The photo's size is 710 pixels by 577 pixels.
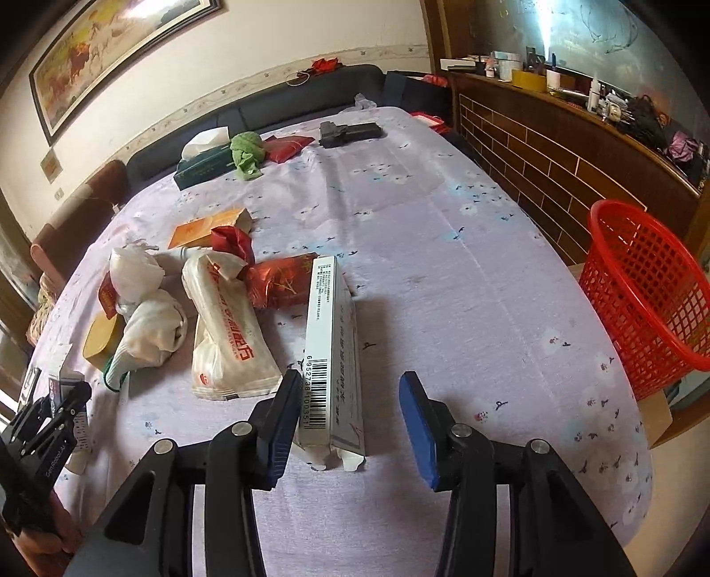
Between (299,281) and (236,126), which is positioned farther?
(236,126)

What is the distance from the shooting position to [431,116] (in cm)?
103.8

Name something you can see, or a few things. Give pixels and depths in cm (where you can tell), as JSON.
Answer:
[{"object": "red basket", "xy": [644, 289]}, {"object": "barcode", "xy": [318, 394], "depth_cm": 11.1}, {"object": "orange box", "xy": [207, 229]}, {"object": "tissue pack", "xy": [231, 329], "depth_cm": 16.5}, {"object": "lilac flowered cloth", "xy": [444, 249], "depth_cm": 22.0}, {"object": "wooden counter", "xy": [555, 147], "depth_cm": 44.3}]

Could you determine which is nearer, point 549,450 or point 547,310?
point 549,450

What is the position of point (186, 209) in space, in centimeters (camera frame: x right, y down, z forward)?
(-29.4, -17.4, 40.3)

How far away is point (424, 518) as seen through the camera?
4.18 inches

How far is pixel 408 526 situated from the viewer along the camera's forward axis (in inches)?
4.12

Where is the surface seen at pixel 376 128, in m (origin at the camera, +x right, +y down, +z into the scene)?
(0.048, -0.323, 0.419)

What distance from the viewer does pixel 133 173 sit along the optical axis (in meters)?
1.26

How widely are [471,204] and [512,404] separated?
204mm

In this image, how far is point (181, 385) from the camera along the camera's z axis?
0.18 metres

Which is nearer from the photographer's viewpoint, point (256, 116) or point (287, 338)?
point (287, 338)

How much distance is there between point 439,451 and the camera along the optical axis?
0.07 m

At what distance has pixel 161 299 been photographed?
192mm

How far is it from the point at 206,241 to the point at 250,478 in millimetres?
276

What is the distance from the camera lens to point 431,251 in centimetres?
22.1

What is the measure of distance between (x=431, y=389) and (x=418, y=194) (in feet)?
0.72

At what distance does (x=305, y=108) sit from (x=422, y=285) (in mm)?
1470
